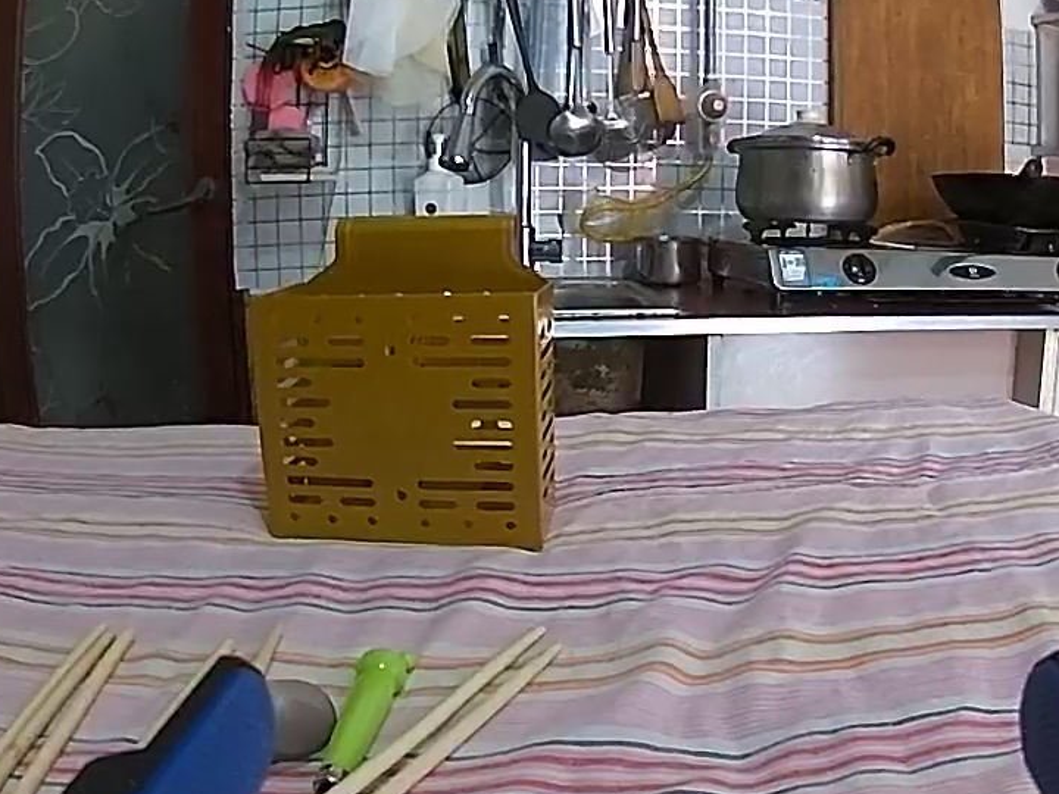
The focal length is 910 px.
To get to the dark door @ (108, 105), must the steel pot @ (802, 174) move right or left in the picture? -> left
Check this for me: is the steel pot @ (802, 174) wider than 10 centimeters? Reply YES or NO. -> YES
